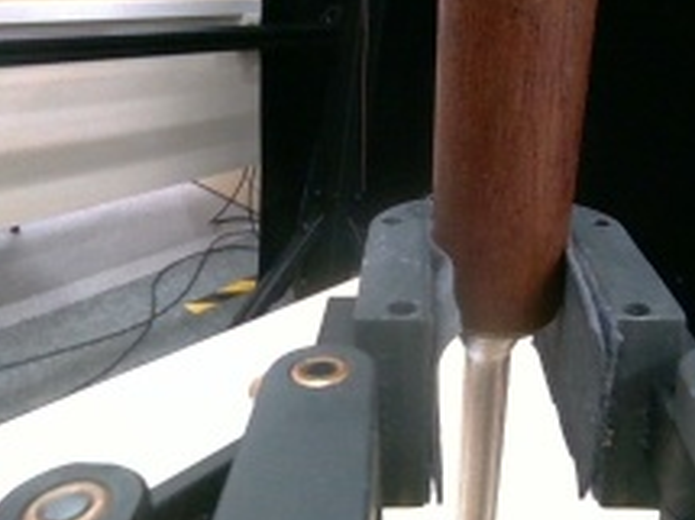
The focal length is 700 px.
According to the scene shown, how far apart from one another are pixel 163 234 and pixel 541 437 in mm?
1731

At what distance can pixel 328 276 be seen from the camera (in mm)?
1685

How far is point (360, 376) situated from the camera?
0.071 meters

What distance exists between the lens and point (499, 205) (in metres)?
0.086

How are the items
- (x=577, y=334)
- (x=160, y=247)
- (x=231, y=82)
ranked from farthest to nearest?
(x=160, y=247)
(x=231, y=82)
(x=577, y=334)

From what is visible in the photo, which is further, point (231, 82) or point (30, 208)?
point (231, 82)

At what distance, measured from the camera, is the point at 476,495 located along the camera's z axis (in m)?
0.125

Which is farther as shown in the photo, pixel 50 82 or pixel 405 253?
pixel 50 82

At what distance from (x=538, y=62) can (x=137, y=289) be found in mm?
1851

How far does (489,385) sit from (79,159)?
5.371ft

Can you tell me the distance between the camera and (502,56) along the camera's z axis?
7.8 cm

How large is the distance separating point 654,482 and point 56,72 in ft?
5.217

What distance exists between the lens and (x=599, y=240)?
9.3 cm

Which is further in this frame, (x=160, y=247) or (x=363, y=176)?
(x=160, y=247)

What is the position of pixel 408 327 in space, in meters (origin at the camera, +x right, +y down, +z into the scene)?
(0.007, 0.007, 0.077)

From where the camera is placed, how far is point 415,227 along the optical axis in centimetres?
10.2

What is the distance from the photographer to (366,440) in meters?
0.062

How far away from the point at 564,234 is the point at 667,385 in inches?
0.95

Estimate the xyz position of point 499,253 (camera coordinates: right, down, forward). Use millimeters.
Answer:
(20, -1, 89)

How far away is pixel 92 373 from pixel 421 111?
88.1 cm

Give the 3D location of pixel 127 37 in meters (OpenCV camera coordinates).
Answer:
(-0.334, -0.344, 1.100)

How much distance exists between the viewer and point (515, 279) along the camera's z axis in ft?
0.297

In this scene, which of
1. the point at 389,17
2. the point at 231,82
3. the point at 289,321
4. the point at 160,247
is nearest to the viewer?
the point at 289,321
